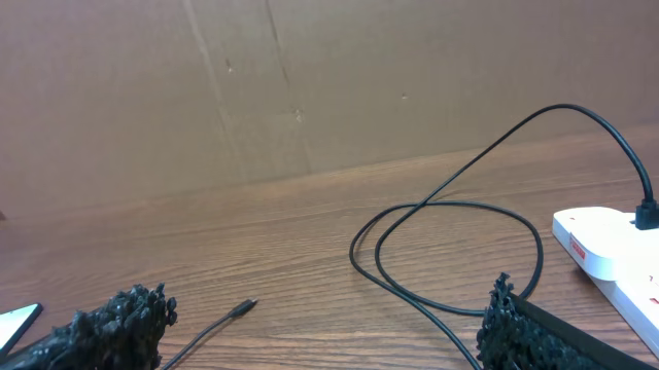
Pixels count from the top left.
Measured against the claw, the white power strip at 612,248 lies right.
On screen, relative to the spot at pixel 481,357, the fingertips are higher.
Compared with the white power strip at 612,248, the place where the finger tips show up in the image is lower.
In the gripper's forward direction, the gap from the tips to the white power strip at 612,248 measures 5.6 in.
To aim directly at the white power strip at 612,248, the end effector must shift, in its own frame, down.
